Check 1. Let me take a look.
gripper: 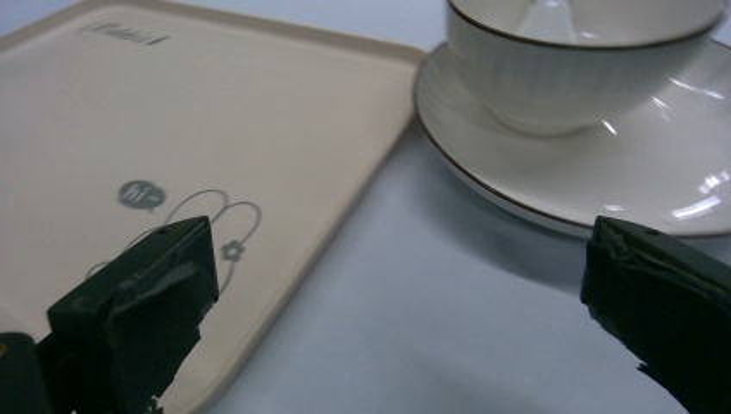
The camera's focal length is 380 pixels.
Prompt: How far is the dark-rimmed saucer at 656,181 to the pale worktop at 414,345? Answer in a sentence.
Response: Taking depth into account, the dark-rimmed saucer at 656,181 and the pale worktop at 414,345 are 14 cm apart.

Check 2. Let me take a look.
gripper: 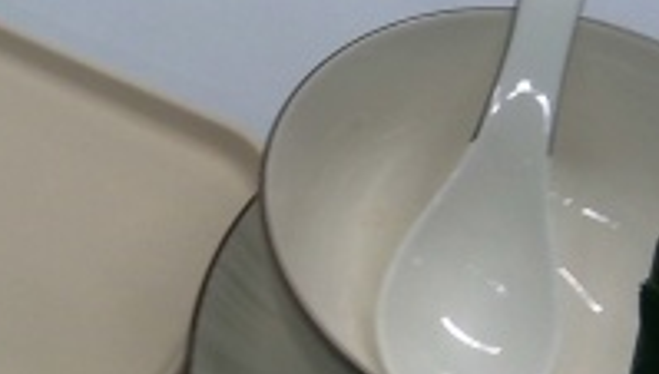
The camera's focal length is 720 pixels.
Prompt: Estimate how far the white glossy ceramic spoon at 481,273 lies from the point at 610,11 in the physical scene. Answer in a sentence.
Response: The actual distance between the point at 610,11 and the white glossy ceramic spoon at 481,273 is close to 17 cm.

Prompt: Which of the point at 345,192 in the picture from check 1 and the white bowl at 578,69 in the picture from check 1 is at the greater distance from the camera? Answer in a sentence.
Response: Between the point at 345,192 in the picture from check 1 and the white bowl at 578,69 in the picture from check 1, the more distant from the lens is the point at 345,192 in the picture from check 1.

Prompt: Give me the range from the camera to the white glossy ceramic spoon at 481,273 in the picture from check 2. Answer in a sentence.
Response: From where the picture was taken, the white glossy ceramic spoon at 481,273 in the picture from check 2 is about 19 cm away.

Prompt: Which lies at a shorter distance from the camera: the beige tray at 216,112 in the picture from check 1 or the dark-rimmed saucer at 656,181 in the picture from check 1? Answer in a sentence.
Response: Of the beige tray at 216,112 in the picture from check 1 and the dark-rimmed saucer at 656,181 in the picture from check 1, nearest the camera position is the dark-rimmed saucer.

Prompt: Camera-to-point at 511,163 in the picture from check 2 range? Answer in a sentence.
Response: The point at 511,163 in the picture from check 2 has a depth from the camera of 20 cm.

